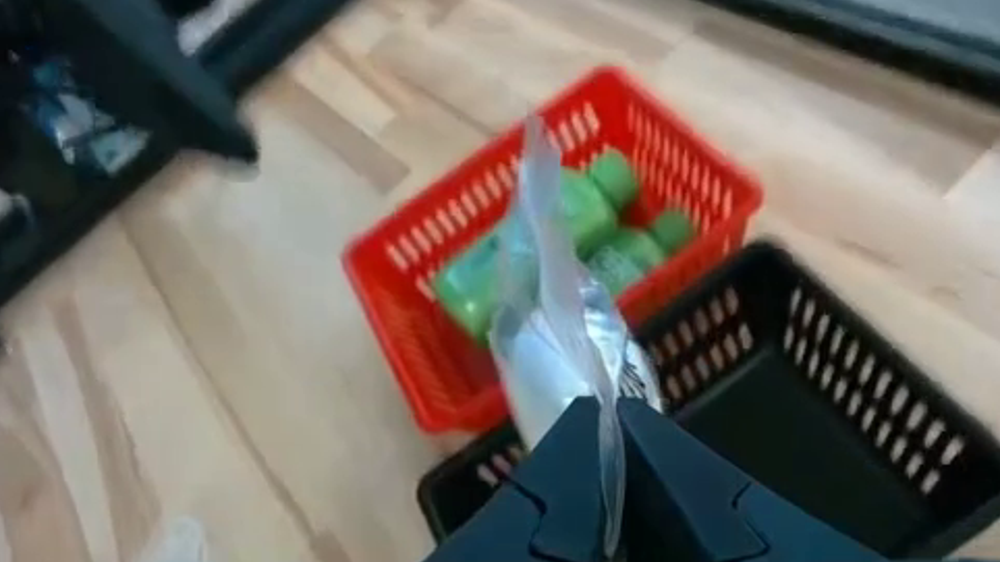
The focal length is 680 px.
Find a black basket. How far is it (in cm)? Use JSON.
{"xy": [793, 388], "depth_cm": 26.2}
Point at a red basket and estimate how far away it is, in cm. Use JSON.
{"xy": [604, 115], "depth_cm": 31.8}
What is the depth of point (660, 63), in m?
0.379
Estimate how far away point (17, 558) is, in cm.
36.1
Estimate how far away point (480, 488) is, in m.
0.245
